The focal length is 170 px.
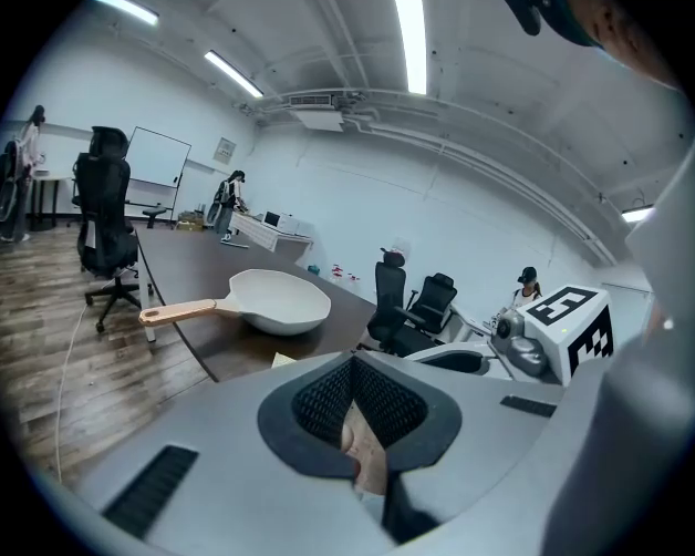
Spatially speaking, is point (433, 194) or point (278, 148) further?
point (278, 148)

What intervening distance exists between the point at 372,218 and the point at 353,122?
1797 mm

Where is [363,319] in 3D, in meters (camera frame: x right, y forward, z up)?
(0.074, 0.771, -0.194)

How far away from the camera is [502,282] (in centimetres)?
220.2

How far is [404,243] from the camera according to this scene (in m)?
2.66

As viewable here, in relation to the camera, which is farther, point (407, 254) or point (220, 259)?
point (407, 254)

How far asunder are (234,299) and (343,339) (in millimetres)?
365

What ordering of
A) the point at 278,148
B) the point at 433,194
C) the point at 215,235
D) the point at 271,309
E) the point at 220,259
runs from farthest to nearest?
the point at 278,148
the point at 433,194
the point at 215,235
the point at 220,259
the point at 271,309

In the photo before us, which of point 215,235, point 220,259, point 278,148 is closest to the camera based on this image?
point 220,259

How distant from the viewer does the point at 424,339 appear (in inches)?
57.37

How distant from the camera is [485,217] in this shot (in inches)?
87.21

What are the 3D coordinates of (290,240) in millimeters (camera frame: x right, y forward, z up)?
(-928, 2618, 600)

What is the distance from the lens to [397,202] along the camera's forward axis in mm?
2639

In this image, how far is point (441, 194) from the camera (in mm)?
2410

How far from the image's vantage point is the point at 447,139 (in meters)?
1.98

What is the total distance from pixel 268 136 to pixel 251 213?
2174 mm

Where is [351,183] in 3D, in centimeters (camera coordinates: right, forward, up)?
(6.6, 285.3, 175.7)

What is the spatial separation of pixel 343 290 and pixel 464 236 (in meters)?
2.46

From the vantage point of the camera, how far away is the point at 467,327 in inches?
64.79

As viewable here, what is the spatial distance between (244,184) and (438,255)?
4.82 m

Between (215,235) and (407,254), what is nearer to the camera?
(215,235)

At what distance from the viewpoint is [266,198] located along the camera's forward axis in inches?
135.81

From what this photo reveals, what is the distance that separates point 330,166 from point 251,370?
3.58 metres
